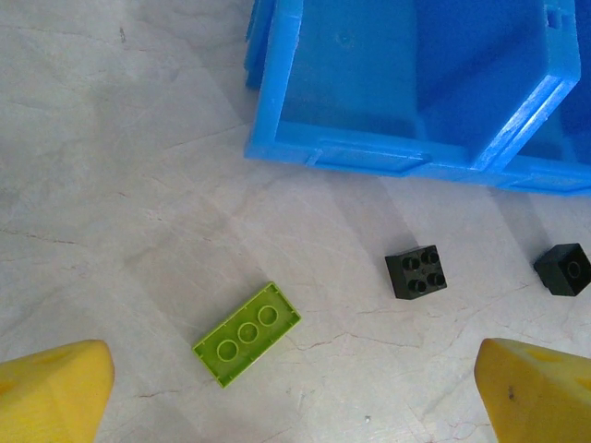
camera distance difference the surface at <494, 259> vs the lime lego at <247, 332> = 6.9 cm
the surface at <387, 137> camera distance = 22.0 cm
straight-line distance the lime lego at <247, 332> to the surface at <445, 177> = 16.9 cm
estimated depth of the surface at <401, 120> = 28.4 cm
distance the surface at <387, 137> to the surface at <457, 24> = 11.9 cm
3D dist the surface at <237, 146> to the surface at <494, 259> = 22.4 cm
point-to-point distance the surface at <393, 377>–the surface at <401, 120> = 19.4 cm
